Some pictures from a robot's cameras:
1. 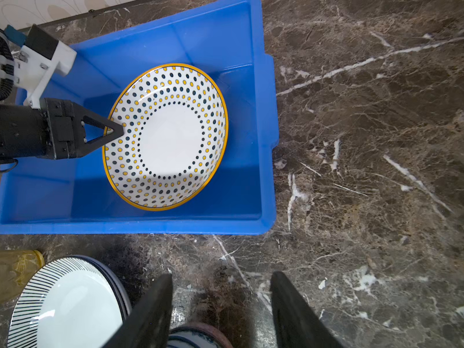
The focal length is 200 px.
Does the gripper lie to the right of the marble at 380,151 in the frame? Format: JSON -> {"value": false}
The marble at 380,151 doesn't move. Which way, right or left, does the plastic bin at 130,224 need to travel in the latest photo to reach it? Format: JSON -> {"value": "right"}
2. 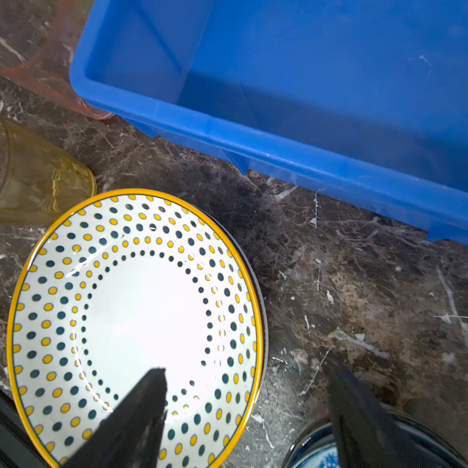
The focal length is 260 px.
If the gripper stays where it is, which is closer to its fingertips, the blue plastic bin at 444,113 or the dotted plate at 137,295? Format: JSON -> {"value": "dotted plate"}
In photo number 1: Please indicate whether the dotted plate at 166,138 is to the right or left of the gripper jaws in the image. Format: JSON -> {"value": "left"}
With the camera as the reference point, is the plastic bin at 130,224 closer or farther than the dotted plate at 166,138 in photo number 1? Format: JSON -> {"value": "closer"}
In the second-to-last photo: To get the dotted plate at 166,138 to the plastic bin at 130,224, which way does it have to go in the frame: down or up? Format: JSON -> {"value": "down"}
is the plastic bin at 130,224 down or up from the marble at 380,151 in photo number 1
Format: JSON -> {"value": "down"}
